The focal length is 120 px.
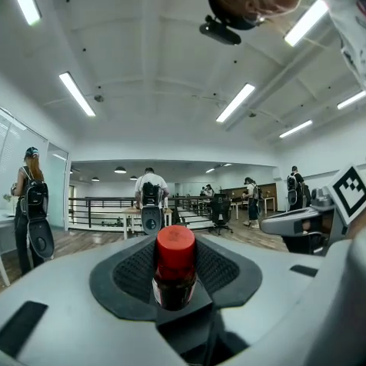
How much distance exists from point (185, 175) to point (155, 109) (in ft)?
10.75

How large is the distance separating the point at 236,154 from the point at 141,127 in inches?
138.85

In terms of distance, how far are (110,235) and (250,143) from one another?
6003 mm

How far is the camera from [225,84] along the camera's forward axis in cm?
231.1

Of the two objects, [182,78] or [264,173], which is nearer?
[182,78]

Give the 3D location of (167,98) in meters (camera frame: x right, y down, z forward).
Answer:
(-0.409, -2.387, 2.816)

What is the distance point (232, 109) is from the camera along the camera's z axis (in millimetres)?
2192

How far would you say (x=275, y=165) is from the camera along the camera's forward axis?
15.282 feet

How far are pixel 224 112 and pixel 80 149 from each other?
4.29 meters

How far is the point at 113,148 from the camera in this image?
3.12 m

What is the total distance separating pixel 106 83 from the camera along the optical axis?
1.92m

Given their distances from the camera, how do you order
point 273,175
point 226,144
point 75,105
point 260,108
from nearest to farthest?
point 75,105 < point 260,108 < point 226,144 < point 273,175

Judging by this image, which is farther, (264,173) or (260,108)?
(264,173)

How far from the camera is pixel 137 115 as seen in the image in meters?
3.34

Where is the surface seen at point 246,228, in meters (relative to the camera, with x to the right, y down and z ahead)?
(1.970, 1.388, 3.273)

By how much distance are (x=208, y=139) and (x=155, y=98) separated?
2210mm

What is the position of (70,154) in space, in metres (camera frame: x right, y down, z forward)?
(-3.466, -0.886, 2.592)

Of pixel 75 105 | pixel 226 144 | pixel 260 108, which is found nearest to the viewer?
pixel 75 105

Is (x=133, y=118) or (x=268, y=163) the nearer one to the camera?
(x=133, y=118)

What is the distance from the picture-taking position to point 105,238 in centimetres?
233.5

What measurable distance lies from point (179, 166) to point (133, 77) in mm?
4189

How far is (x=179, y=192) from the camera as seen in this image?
18.442ft

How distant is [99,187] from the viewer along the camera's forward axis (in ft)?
16.35
